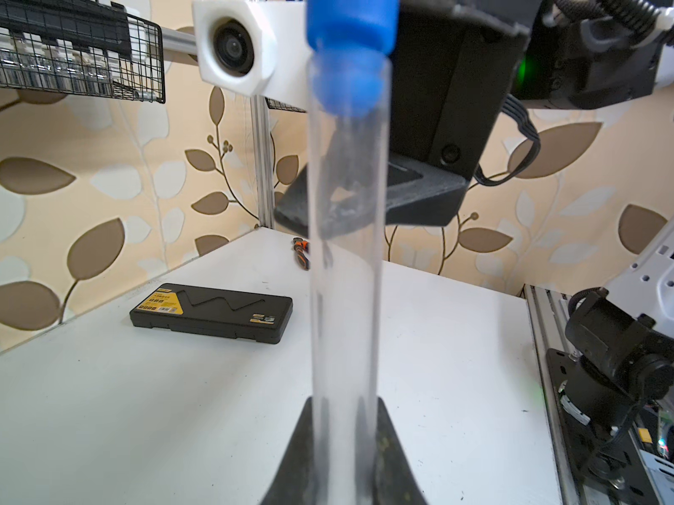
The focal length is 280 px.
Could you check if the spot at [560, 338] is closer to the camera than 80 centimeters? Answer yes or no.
Yes.
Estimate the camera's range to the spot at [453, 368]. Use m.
~0.417 meters.
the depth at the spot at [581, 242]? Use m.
~0.558 meters.
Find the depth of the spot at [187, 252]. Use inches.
~27.1 inches.
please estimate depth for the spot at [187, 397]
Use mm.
~363 millimeters.
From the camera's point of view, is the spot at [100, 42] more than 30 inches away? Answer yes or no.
No.
